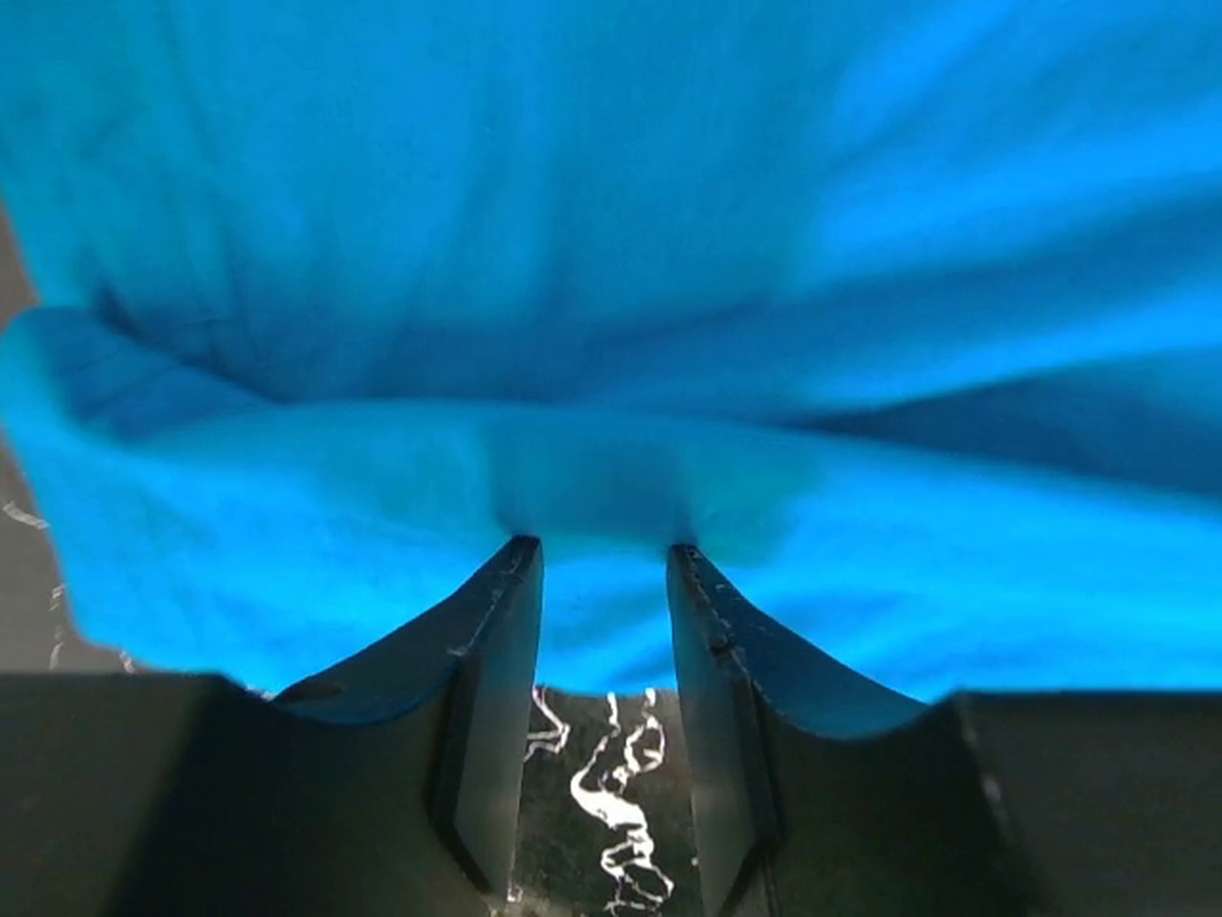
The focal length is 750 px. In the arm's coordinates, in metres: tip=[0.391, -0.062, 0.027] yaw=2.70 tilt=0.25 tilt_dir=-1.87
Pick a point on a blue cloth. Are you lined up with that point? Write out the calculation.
Blue cloth: at (833, 295)
Spot straight below the gripper: (605, 551)
Gap right in the picture ≈ 0.038 m
Gap up in the picture ≈ 0.052 m
Picture right, in the arm's axes = (cos(yaw), sin(yaw)) = (cos(2.70), sin(2.70)) = (-0.904, 0.427)
Picture up, in the arm's axes = (-sin(yaw), cos(yaw)) = (-0.427, -0.904)
Move = gap right × picture right + gap up × picture up = 0.038 × (-0.904, 0.427) + 0.052 × (-0.427, -0.904) = (-0.057, -0.031) m
Goal = tip + move = (0.391, -0.062) + (-0.057, -0.031) = (0.334, -0.093) m
Length of the move = √((-0.057)² + (-0.031)²) = 0.065 m
Lined up (within 0.02 m)? 0.065 ≥ 0.02, so no
